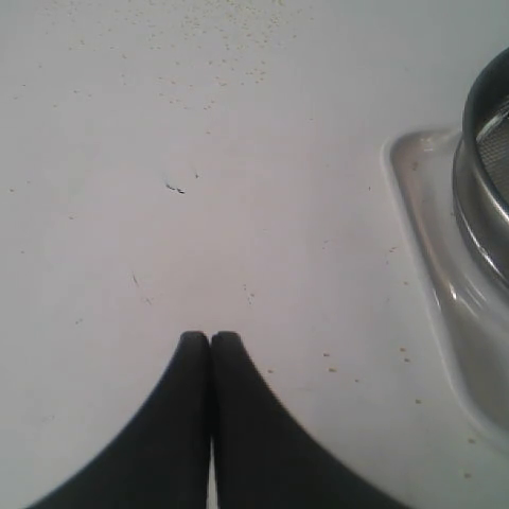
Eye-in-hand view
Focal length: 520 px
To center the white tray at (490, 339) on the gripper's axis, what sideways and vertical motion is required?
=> right by 12.4 cm and down by 5.4 cm
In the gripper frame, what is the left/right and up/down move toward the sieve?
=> right by 16.5 cm and up by 0.9 cm
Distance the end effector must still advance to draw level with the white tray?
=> about 9.8 cm
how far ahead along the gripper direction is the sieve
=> about 19.2 cm
